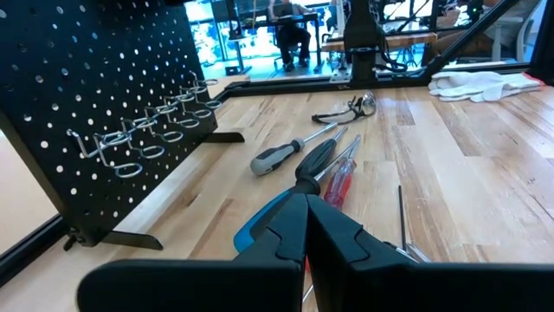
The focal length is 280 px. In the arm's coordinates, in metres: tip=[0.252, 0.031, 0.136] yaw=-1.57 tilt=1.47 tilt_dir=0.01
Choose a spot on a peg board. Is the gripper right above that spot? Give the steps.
Peg board: pixel (99, 55)
Spot straight below the gripper: below the picture
Gap right in the picture ≈ -0.197 m
Gap up in the picture ≈ 0.226 m
Picture right, in the arm's axes = (cos(yaw), sin(yaw)) = (cos(-1.57), sin(-1.57)) = (0.001, -1.000)
Picture up, in the arm's axes = (-sin(yaw), cos(yaw)) = (1.000, 0.001)
Move = gap right × picture right + gap up × picture up = -0.197 × (0.001, -1.000) + 0.226 × (1.000, 0.001) = (0.226, 0.197) m
New position = tip + move = (0.252, 0.031) + (0.226, 0.197) = (0.478, 0.228) m
Distance to move = √(0.226² + 0.197²) = 0.300 m
Lined up (within 0.02 m)? 0.300 ≥ 0.02, so no
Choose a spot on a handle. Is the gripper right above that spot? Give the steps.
Handle: pixel (268, 160)
Spot straight below the gripper: below the picture
Gap right in the picture ≈ -0.043 m
Gap up in the picture ≈ 0.281 m
Picture right, in the arm's axes = (cos(yaw), sin(yaw)) = (cos(-1.57), sin(-1.57)) = (0.001, -1.000)
Picture up, in the arm's axes = (-sin(yaw), cos(yaw)) = (1.000, 0.001)
Move = gap right × picture right + gap up × picture up = -0.043 × (0.001, -1.000) + 0.281 × (1.000, 0.001) = (0.281, 0.043) m
New position = tip + move = (0.252, 0.031) + (0.281, 0.043) = (0.533, 0.074) m
Distance to move = √(0.281² + 0.043²) = 0.284 m
Lined up (within 0.02 m)? 0.284 ≥ 0.02, so no
